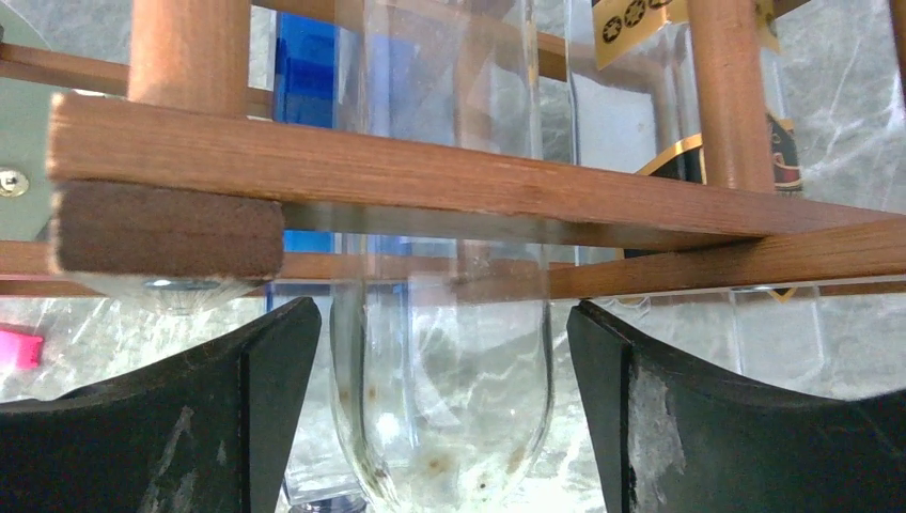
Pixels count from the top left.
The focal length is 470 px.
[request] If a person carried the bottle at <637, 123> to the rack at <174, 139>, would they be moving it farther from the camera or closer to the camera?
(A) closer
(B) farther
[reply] A
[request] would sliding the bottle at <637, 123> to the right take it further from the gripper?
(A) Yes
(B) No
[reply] A
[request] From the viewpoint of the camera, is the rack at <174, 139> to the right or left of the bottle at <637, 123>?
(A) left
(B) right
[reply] A
